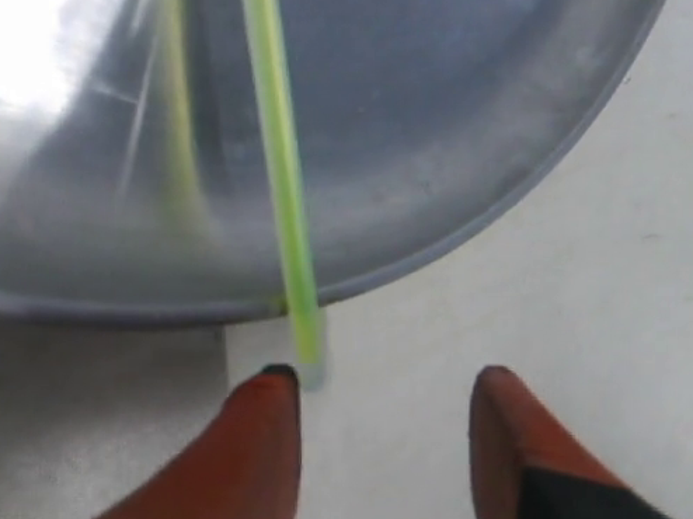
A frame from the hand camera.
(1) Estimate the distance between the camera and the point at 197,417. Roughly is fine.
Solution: 0.13 meters
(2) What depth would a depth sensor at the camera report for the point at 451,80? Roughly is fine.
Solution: 0.15 meters
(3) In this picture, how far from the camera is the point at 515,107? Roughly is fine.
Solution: 0.17 meters
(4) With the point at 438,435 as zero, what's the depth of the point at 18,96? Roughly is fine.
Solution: -0.09 meters
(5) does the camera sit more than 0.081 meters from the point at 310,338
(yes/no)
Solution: yes
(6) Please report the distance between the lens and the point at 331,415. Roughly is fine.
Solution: 0.16 meters
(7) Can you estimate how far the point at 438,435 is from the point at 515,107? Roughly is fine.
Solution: 0.09 meters
